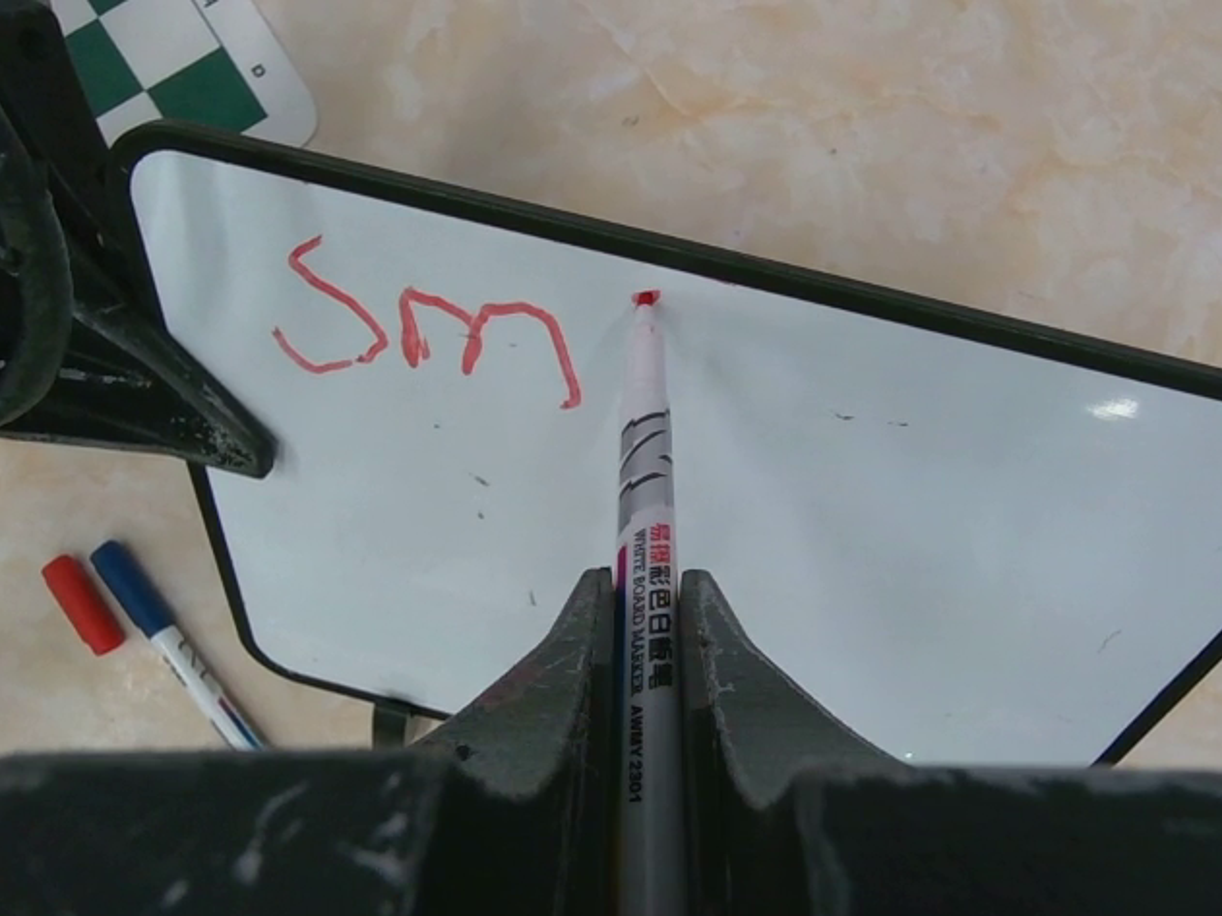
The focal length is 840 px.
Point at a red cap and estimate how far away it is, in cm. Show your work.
Position in the image: (64, 576)
Edges: (54, 559), (111, 649)
Apparent span = √((111 − 54)² + (649 − 559)²) = 107 px
Real span ≈ 4.2 cm
Distance = focal length × real span ÷ apparent span = 840 × 4.2 ÷ 107 = 33.0 cm
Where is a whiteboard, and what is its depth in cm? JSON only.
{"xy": [1006, 508], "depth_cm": 20.9}
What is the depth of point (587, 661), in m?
0.096
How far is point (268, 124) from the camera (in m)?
0.350
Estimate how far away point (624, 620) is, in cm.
11.6
